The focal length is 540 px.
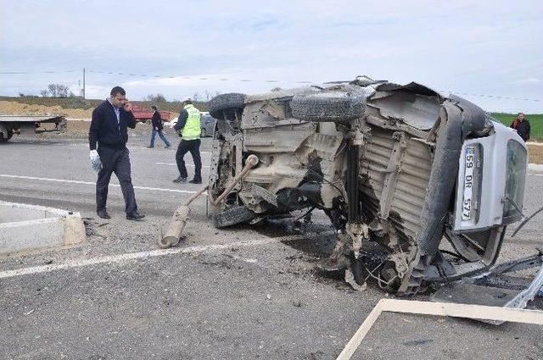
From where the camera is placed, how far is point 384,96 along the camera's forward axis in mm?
4273

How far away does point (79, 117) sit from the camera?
3916 cm

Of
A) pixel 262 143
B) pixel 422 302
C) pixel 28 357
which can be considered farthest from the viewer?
pixel 262 143

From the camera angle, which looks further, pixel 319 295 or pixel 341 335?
pixel 319 295

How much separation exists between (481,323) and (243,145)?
2.91m

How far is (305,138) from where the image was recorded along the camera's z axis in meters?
4.82

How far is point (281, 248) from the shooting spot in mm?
5340

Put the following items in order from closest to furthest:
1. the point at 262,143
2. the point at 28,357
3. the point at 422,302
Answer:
the point at 28,357 < the point at 422,302 < the point at 262,143

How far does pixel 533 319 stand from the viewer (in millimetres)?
3406

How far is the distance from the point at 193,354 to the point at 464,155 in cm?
223

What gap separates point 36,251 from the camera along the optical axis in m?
4.80

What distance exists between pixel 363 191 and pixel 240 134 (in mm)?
1728

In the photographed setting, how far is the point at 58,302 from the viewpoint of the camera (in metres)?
3.80

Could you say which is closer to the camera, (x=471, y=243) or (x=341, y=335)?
(x=341, y=335)

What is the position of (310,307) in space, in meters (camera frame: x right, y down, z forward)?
(0.28, 0.91, 3.91)

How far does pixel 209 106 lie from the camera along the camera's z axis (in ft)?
19.4

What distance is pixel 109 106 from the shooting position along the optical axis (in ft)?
20.1

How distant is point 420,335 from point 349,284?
92 cm

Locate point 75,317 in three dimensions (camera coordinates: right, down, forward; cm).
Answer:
(-129, 90, 358)

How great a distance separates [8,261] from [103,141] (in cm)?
194

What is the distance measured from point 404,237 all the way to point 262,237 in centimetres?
187

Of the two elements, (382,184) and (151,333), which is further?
(382,184)

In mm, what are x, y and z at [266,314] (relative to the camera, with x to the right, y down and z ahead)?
(-32, 929, 3748)
